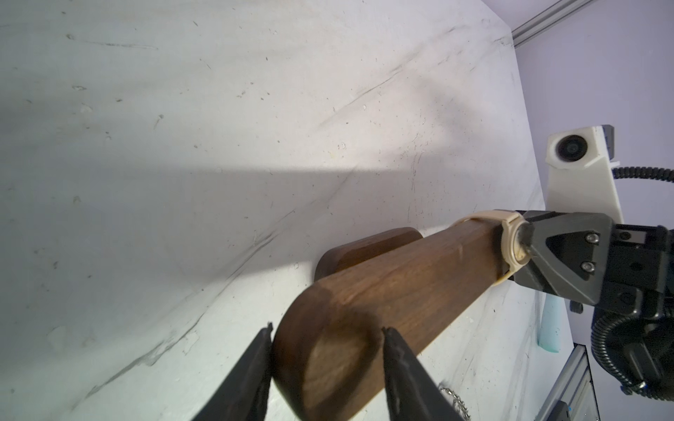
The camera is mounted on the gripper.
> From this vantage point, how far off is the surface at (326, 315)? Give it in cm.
It's roughly 8.3 cm from the lens.
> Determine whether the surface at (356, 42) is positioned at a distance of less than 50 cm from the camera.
yes
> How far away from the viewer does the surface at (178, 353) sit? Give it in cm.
The depth is 13.3 cm.
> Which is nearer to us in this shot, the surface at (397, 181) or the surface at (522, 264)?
Going with the surface at (522, 264).
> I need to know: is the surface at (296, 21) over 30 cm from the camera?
no
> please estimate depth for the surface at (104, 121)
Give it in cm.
It's roughly 12.9 cm from the lens.
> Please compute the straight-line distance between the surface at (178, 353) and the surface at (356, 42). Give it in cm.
approx 29.2 cm
